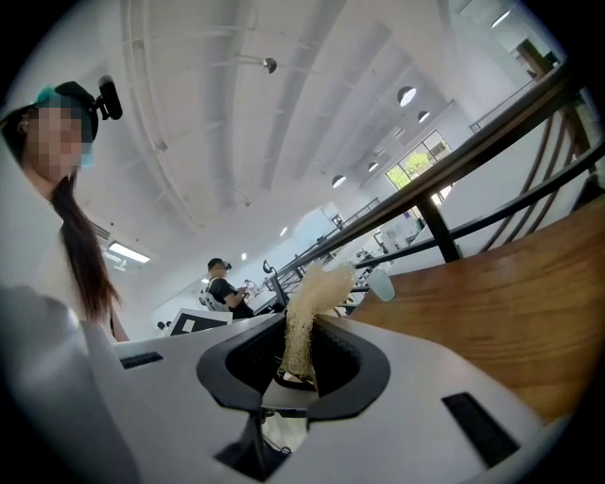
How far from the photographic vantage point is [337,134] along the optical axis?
3.50m

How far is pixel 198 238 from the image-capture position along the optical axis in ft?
11.09

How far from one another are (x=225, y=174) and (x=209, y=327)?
362.3 centimetres

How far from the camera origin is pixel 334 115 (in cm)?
290.1

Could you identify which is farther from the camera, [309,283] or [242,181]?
[242,181]

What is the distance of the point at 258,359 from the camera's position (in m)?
0.07

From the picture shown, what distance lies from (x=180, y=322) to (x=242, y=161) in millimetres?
3604

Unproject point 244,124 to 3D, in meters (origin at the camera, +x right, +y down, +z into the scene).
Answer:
(-1.073, -2.298, 2.191)

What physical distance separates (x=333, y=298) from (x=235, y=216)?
427.1 cm

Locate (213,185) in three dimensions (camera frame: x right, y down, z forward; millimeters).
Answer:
(-2027, -1343, 2917)

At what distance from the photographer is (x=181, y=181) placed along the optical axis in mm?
2328

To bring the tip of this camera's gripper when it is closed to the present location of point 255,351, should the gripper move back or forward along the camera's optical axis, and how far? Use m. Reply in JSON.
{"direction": "back", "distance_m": 0.039}

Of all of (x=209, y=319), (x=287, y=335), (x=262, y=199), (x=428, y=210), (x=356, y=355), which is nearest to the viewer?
(x=356, y=355)

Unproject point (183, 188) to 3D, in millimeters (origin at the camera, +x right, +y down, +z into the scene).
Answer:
(-2509, -1182, 2484)

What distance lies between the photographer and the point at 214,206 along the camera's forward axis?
3.39 m

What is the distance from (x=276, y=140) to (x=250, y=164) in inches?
33.62

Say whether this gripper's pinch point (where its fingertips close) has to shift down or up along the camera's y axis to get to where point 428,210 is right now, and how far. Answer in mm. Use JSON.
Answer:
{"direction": "up", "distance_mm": 165}

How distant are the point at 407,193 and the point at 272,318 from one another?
54.7 cm

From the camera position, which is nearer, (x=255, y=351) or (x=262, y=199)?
(x=255, y=351)

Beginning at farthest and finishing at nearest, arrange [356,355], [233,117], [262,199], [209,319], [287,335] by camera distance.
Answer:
[262,199]
[233,117]
[209,319]
[287,335]
[356,355]

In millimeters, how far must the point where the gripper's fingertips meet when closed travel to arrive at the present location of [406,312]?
417

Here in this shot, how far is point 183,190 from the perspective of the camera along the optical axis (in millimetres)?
2515

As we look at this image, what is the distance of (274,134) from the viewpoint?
2739mm

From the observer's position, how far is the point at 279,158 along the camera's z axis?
11.102 feet

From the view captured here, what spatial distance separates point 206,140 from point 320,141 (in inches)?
114.85

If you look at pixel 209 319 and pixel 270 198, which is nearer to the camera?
pixel 209 319

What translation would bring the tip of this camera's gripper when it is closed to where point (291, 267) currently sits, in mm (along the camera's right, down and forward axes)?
(-86, 225, 1472)
